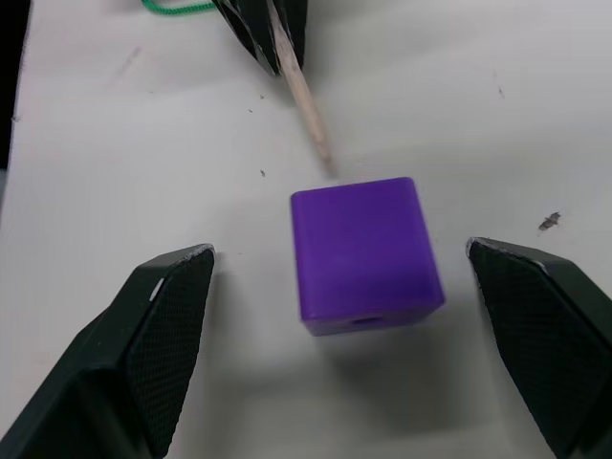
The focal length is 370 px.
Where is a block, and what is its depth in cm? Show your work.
Location: (363, 250)
Edges: (296, 266), (432, 247)
Size in pixels = √((432 − 296)² + (266 − 247)²) = 137 px
Physical size ≈ 3.0 cm
Depth = focal length × physical size / size in pixels = 370 × 3.0 / 137 = 8.1 cm
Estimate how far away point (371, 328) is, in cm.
9.3
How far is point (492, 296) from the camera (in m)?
0.087
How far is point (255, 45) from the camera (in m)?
0.115
